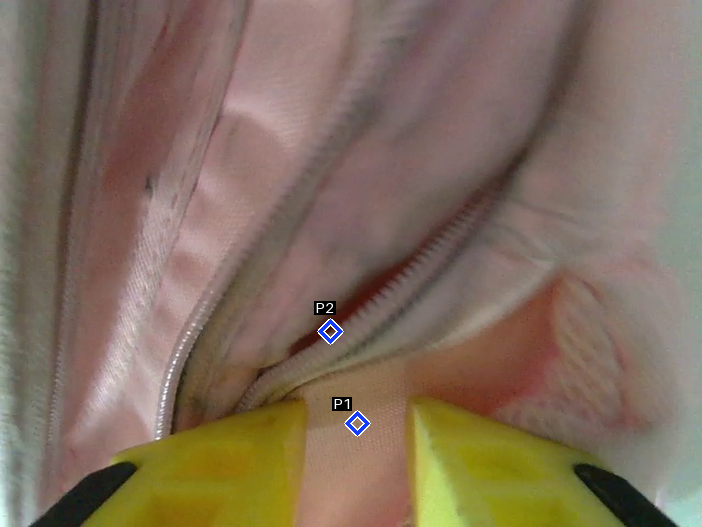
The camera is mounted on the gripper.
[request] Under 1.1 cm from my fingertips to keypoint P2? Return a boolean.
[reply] false
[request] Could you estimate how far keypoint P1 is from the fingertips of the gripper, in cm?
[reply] It's 0.2 cm.
